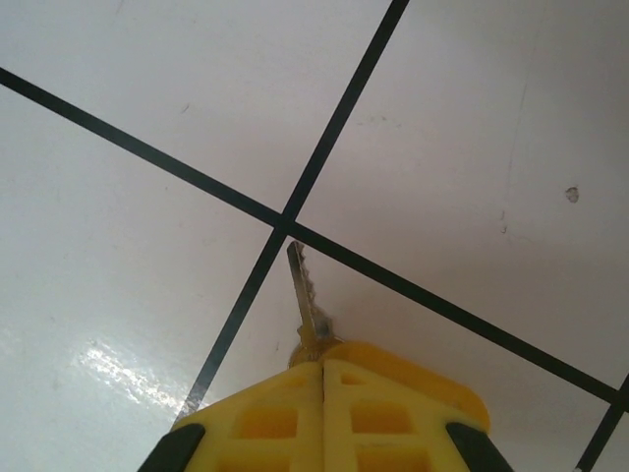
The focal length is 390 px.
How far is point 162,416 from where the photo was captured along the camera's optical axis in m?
0.105

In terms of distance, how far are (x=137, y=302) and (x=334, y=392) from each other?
0.199 feet

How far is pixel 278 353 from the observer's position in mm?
103

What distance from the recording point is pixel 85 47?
10.2 cm

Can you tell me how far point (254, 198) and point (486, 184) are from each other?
61mm

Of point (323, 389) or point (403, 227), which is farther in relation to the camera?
point (403, 227)

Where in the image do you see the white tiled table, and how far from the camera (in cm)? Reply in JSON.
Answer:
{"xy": [472, 147], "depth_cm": 10.0}

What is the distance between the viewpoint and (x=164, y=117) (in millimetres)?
102

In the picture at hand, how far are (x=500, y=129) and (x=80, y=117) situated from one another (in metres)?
0.110

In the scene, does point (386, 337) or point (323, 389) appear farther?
point (386, 337)

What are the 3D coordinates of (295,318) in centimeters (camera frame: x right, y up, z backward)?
(-0.5, -2.1, -10.2)

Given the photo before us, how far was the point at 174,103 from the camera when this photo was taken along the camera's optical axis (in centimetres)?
10.2

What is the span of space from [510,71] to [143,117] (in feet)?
0.315

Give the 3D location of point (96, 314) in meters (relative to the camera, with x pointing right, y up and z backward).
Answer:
(-0.059, -0.020, -0.104)

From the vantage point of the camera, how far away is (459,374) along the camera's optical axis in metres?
0.102

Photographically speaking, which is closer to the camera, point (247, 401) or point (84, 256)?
point (247, 401)

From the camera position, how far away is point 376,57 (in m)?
0.100

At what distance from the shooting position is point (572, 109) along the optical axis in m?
0.099

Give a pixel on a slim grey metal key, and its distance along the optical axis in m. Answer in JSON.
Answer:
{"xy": [303, 296], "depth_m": 0.102}
